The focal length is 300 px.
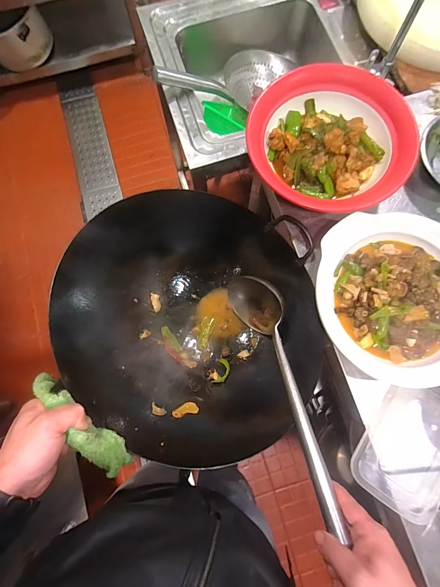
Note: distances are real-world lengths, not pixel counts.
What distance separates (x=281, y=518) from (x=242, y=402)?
3.405 ft

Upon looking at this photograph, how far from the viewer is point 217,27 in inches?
33.31

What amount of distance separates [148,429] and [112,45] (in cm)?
195.9

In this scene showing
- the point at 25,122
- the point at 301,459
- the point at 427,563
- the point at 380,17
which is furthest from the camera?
the point at 25,122

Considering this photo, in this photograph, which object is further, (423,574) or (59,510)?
(59,510)

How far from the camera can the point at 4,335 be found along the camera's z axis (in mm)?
1496

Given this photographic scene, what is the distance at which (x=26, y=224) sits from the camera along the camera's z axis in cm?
155.9

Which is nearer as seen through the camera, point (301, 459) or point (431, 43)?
point (431, 43)

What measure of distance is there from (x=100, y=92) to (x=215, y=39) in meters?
1.17

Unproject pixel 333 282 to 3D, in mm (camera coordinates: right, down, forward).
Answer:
(204, -19, 537)

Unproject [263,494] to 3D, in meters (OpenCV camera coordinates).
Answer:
(0.182, 0.840, 1.242)

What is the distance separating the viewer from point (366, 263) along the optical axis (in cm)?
54.3

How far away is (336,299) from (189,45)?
0.83 meters

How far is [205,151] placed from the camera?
0.70 meters

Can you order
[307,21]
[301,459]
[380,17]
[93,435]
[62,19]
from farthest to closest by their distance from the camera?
1. [62,19]
2. [301,459]
3. [307,21]
4. [380,17]
5. [93,435]

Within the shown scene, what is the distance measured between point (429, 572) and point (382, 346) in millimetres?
357

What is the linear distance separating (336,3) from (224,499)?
1207 millimetres

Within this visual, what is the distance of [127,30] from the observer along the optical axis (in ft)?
5.02

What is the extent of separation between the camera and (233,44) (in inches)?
35.51

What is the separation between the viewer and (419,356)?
52.0 centimetres

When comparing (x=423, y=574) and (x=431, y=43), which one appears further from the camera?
(x=431, y=43)

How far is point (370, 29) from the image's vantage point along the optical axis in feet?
2.35

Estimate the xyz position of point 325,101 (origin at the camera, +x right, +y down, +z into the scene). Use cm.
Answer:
(21.3, -38.9, 60.4)
